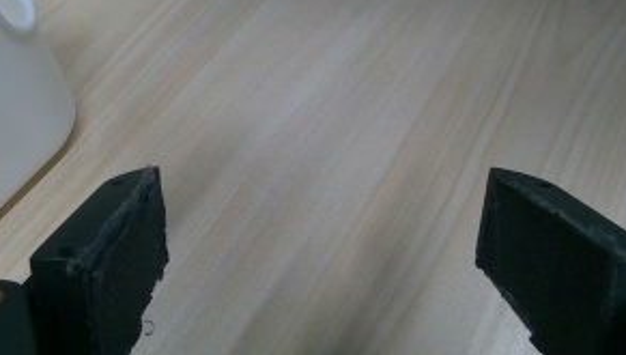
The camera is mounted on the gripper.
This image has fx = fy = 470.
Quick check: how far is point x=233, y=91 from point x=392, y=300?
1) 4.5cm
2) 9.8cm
2)
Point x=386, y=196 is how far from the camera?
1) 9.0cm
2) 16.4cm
2)
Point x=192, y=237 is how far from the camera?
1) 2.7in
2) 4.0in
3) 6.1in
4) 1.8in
3)
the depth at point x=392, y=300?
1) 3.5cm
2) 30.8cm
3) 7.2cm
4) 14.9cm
4)
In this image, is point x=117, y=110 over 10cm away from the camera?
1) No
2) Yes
2)
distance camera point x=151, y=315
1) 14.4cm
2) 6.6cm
1)
